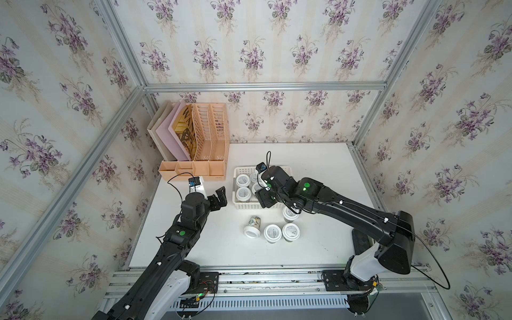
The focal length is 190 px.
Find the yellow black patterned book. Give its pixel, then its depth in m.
(188, 142), 1.033 m
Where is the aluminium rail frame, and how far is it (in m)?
(247, 289), 0.735 m
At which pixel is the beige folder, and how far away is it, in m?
(165, 151), 0.963 m
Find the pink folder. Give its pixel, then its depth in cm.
(172, 142), 93.6 cm
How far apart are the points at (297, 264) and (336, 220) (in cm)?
41.2
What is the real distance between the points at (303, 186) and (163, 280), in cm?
42.7
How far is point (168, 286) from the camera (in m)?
0.571
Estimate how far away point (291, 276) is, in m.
0.764
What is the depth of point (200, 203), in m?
0.589
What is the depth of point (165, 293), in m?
0.546
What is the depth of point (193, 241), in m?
0.570
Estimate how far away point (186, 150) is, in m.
1.005
